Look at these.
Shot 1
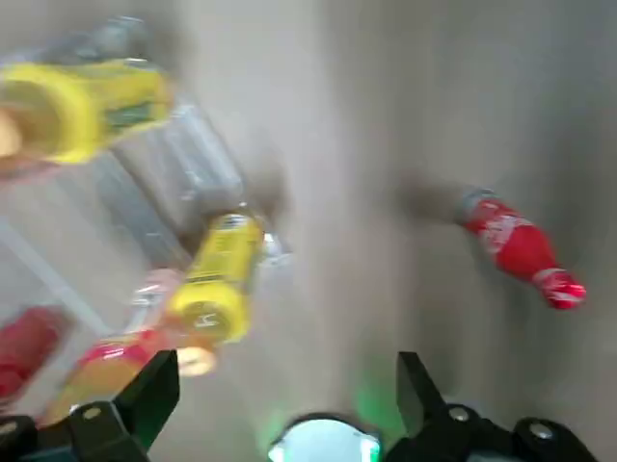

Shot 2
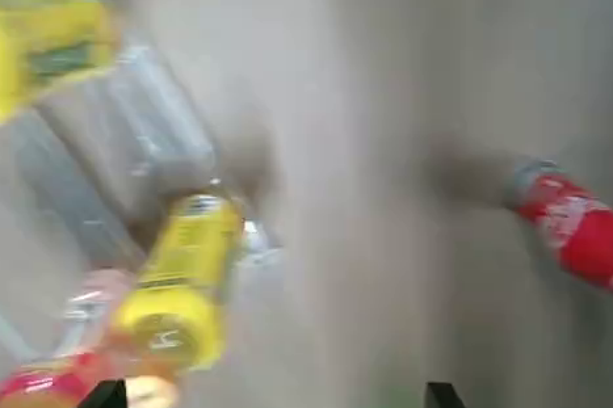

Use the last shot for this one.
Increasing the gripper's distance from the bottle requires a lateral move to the left.
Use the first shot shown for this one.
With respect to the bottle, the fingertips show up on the left side of the frame.
